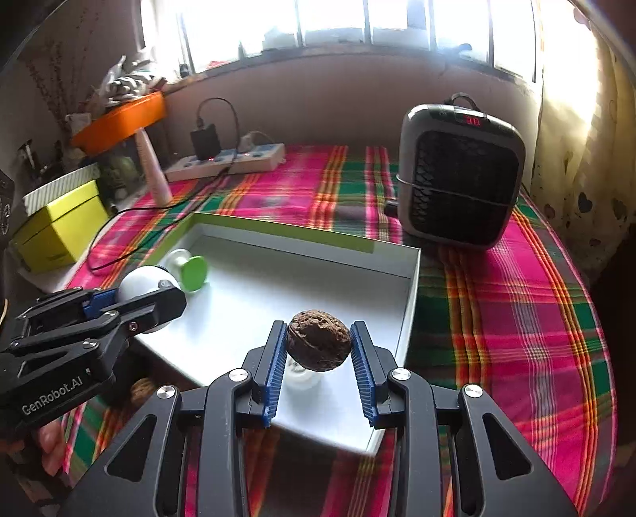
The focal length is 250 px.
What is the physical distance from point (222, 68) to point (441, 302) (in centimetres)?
62.0

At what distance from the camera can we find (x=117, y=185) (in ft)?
1.410

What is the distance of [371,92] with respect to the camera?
39.3 centimetres

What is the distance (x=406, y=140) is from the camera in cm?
17.8

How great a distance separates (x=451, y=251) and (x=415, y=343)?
0.362ft

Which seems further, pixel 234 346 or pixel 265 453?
pixel 234 346

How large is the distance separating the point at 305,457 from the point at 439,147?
24.1cm

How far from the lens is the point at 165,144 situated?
0.506m

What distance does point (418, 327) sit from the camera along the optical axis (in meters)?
0.171

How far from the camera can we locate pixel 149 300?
106 millimetres

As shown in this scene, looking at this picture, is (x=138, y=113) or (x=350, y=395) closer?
(x=350, y=395)

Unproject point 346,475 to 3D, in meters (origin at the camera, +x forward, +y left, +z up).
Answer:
(0.106, -0.018, -0.124)

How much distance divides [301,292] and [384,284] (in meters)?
0.070

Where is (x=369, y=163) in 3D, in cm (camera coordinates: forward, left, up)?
(37.7, -9.0, 17.2)

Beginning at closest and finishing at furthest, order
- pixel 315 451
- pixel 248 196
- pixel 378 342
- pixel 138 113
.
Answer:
pixel 315 451, pixel 378 342, pixel 248 196, pixel 138 113

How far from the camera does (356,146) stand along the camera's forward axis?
0.440 m

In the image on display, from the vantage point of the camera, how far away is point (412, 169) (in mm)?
186

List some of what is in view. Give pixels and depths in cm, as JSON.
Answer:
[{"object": "brown wrinkled walnut", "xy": [318, 340], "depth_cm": 10.4}]
